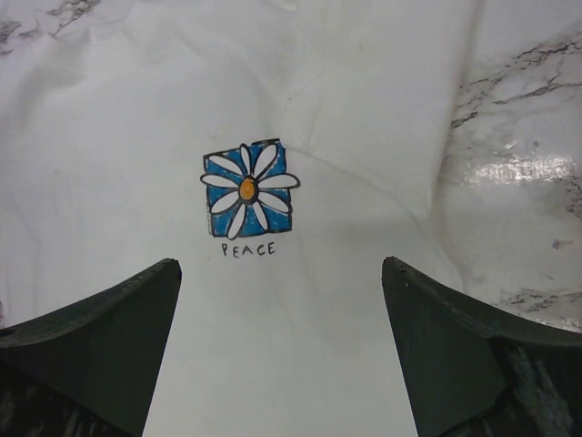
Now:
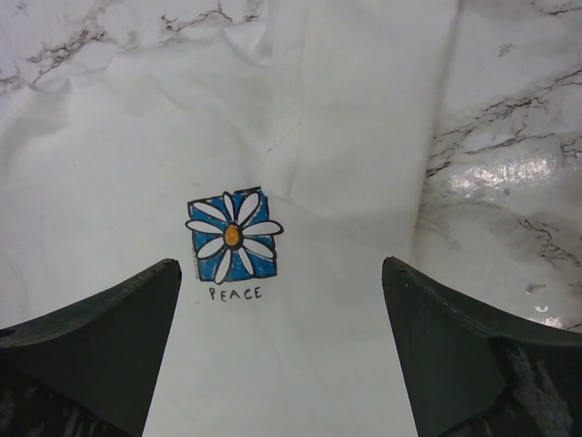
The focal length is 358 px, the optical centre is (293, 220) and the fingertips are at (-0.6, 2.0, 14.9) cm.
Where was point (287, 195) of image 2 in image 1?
[305, 146]
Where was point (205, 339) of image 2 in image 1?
[216, 296]
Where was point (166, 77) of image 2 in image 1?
[187, 25]
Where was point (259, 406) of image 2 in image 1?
[268, 367]
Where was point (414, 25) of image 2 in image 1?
out of view
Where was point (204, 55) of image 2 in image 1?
[226, 0]
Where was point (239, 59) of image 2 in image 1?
[263, 3]
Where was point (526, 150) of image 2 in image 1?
[559, 99]
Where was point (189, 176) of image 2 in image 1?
[206, 128]
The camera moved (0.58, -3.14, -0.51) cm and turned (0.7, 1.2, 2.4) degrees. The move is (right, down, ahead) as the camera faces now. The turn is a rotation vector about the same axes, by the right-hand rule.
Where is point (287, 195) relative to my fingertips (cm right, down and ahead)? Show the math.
Match in image 1: (305, 146)
Lens distortion: small
Corrected for the turn = (305, 146) rotated by (-0.7, -1.2, -2.4) degrees = (294, 150)
Shift in y = 150 - 195 = -45 px
Pixels from centre = 150 - 220 = -70 px
Depth = (focal length * move down - pixels from centre * move ahead) / shift = (358 * (-3.14) - (-70) * (-0.51)) / (-45) = (-1124.12 - 35.7) / (-45) = -1159.82 / (-45) = 25.8 cm
Right of the camera = (x - centre x) * depth / focal length = (287 - 293) * 25.8 / 358 = -0.4 cm
Down from the camera = (y - centre y) * depth / focal length = (195 - 220) * 25.8 / 358 = -1.8 cm
Offset = (right, down, depth) - fingertips = (-0.4, -1.8, 25.8) - (-0.6, 2.0, 14.9) = (0.2, -3.8, 10.9) cm
Is that point where the fingertips would close? no
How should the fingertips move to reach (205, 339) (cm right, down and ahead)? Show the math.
Match in image 1: (216, 296)
Lens distortion: small
Corrected for the turn = (216, 296) rotated by (-0.7, -1.2, -2.4) degrees = (211, 304)
Shift in y = 304 - 339 = -35 px
Pixels from centre = 304 - 220 = 84 px
Depth = (focal length * move down - pixels from centre * move ahead) / shift = (358 * (-3.14) - 84 * (-0.51)) / (-35) = (-1124.12 - (-42.84)) / (-35) = -1081.28 / (-35) = 30.9 cm
Right of the camera = (x - centre x) * depth / focal length = (205 - 293) * 30.9 / 358 = -7.6 cm
Down from the camera = (y - centre y) * depth / focal length = (339 - 220) * 30.9 / 358 = 10.3 cm
Offset = (right, down, depth) - fingertips = (-7.6, 10.3, 30.9) - (-0.6, 2.0, 14.9) = (-7.0, 8.3, 16.0) cm
Is that point where the fingertips would close? no
